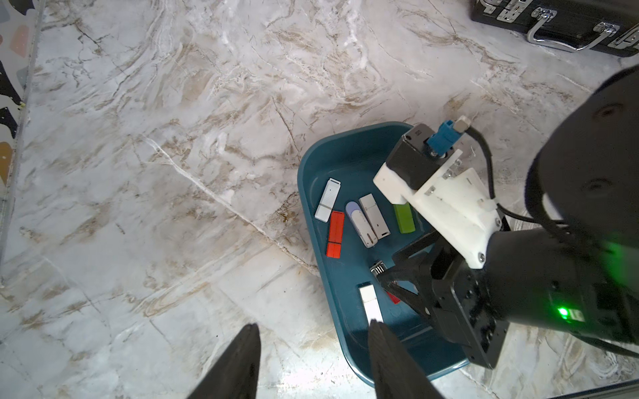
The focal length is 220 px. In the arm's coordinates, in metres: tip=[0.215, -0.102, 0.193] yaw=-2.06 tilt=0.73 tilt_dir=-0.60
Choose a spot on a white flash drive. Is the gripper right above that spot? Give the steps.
White flash drive: at (367, 201)
Spot straight below the gripper: (302, 289)
Gap right in the image ≈ 0.084 m
Gap up in the image ≈ 0.102 m
Image right, in the arm's axes = (cos(yaw), sin(yaw)) = (cos(-2.06), sin(-2.06)) = (-0.470, -0.883)
Image up, in the arm's axes = (-sin(yaw), cos(yaw)) = (0.883, -0.470)
Move = gap right × image right + gap up × image up = 0.084 × (-0.470, -0.883) + 0.102 × (0.883, -0.470) = (0.051, -0.122) m
Target = tip + move = (0.215, -0.102) + (0.051, -0.122) = (0.266, -0.224) m
Length of the move = √(0.051² + (-0.122)²) = 0.132 m
Lined up (within 0.02 m)? 0.132 ≥ 0.02, so no
